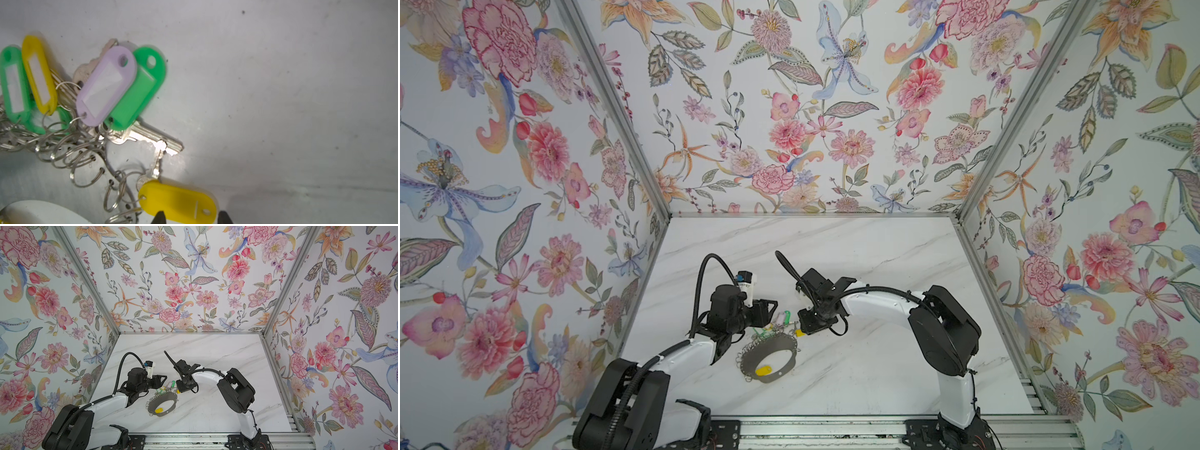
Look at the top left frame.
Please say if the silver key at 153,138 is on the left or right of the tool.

Left

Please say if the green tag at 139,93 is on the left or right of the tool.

Left

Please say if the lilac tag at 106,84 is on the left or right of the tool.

Left

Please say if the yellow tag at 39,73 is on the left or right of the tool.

Left

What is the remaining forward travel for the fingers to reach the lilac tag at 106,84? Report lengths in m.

About 0.034 m

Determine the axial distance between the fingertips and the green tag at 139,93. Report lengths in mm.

About 30 mm

